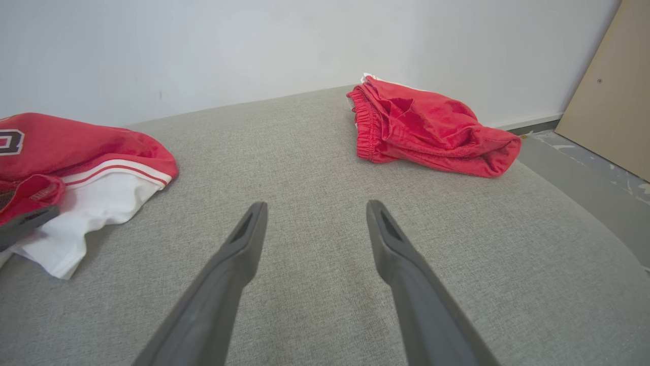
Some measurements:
Question: Between the point at (x=502, y=184) and the wooden board at (x=598, y=101), which is nearer the lens?
Answer: the point at (x=502, y=184)

Question: Tell me the distance from the camera to the point at (x=546, y=119).
Answer: 34.1 in

Question: Kindly provide the distance between the wooden board at (x=598, y=101) and the point at (x=502, y=184).
Answer: 37.0 in

Question: Quick sanity check: the point at (x=112, y=153) more than 3.7 in out from the camera?
Answer: yes

Question: Give the depth of the point at (x=86, y=65) relative to the camera.
Answer: 17.5 in

Question: From where this photo was taken, how far away is the point at (x=212, y=286)?
Answer: 2.7 in

Question: From the camera's point of view, how much farther is the point at (x=181, y=255) than the point at (x=290, y=310)?
Answer: 1.1 in

